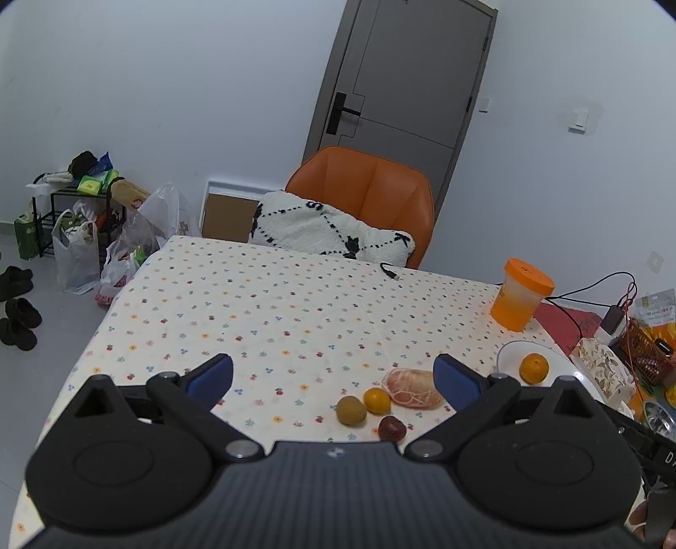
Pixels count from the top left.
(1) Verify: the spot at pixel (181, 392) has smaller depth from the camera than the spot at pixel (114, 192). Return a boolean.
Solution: true
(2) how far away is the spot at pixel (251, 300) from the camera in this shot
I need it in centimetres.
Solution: 38.8 cm
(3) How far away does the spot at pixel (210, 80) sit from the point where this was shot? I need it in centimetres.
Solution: 127.5 cm
